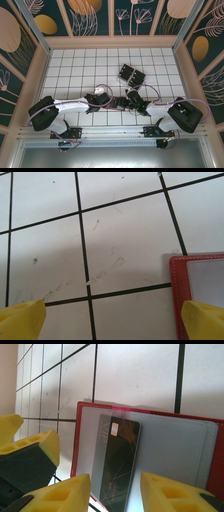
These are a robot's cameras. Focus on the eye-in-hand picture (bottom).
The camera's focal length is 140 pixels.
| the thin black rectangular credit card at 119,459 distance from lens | 0.119m |
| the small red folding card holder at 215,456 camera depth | 0.073m |
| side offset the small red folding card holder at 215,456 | right: 0.053m |
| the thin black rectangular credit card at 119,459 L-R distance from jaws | right: 0.004m |
